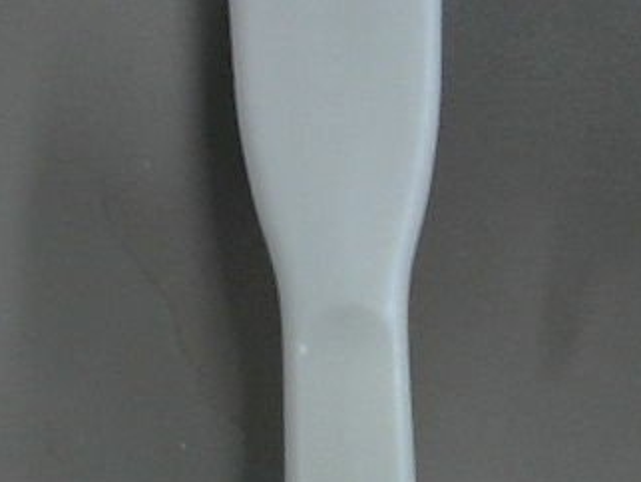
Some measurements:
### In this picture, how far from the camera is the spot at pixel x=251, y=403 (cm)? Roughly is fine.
23

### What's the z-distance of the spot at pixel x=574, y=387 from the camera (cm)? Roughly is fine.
23

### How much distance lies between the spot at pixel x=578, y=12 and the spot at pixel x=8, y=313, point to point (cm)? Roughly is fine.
16

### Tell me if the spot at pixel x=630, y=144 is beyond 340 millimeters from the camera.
no

